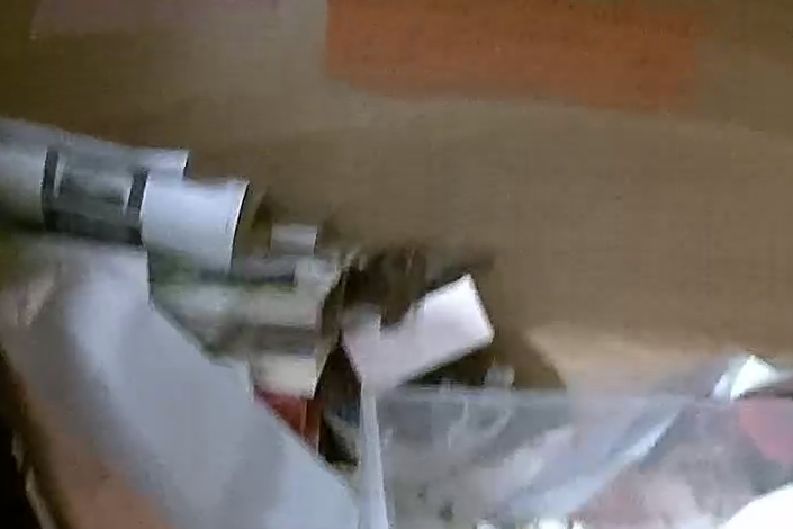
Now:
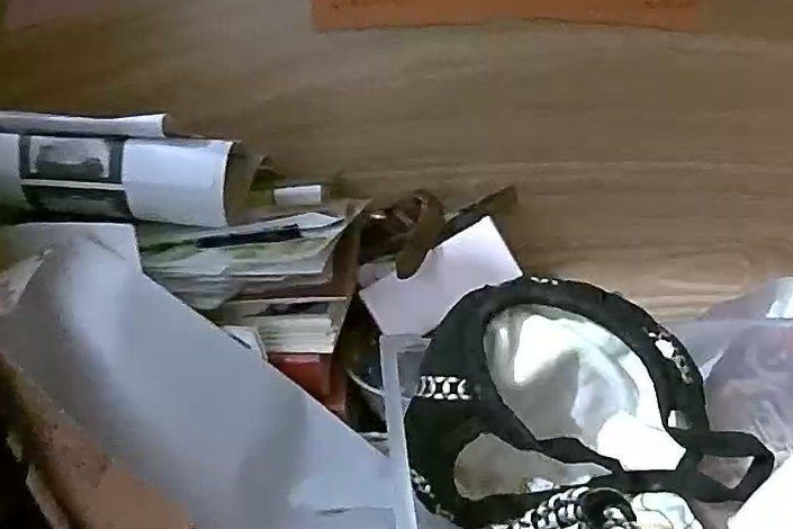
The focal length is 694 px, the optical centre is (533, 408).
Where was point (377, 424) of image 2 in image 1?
[344, 460]
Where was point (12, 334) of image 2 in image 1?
[25, 346]
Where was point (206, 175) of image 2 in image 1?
[221, 221]
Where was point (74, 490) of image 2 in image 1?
[67, 498]
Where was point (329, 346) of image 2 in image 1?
[311, 385]
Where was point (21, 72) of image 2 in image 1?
[41, 78]
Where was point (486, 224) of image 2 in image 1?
[465, 283]
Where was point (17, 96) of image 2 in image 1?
[36, 103]
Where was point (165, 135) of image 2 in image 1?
[185, 176]
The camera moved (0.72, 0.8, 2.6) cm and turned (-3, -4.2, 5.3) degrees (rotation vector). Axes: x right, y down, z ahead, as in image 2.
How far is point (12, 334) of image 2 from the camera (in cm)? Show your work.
Match in image 1: (25, 346)
Lens distortion: too large to triangulate
Estimated depth ≈ 18.0 cm
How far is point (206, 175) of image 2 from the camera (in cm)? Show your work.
Match in image 1: (221, 221)
Lens distortion: too large to triangulate
Estimated depth ≈ 21.5 cm
